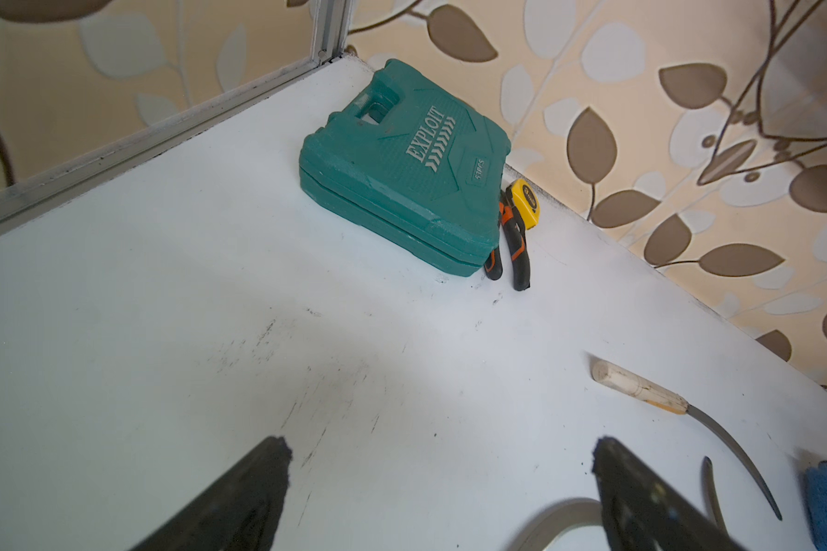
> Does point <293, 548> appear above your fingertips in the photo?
no
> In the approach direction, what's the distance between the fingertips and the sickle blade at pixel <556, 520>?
around 7.2 centimeters
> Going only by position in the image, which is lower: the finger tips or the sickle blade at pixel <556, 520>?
the sickle blade at pixel <556, 520>
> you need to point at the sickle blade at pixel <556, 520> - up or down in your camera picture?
down
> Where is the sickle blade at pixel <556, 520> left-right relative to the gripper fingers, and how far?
8.8 centimeters to the right
